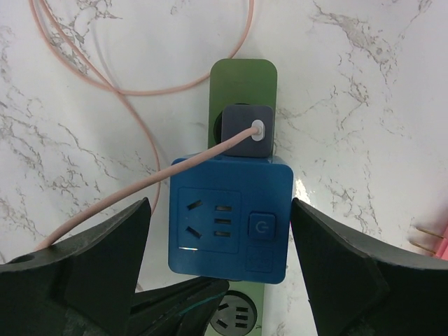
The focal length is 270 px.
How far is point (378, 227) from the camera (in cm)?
21.1
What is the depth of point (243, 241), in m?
0.13
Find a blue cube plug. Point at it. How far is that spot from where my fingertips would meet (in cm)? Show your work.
Where the fingertips would meet: at (219, 207), depth: about 14.9 cm
Blue cube plug: at (231, 202), depth: about 13.0 cm
Forward = object depth - fingertip depth = 13.0 - 14.9 = -1.9 cm
Right of the fingertips: about 0.6 cm
Down from the fingertips: about -0.5 cm
Straight-line distance = sqrt(forward^2 + right^2 + down^2) = sqrt((-1.9)^2 + 0.6^2 + (-0.5)^2) = 2.1 cm
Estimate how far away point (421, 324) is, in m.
0.06
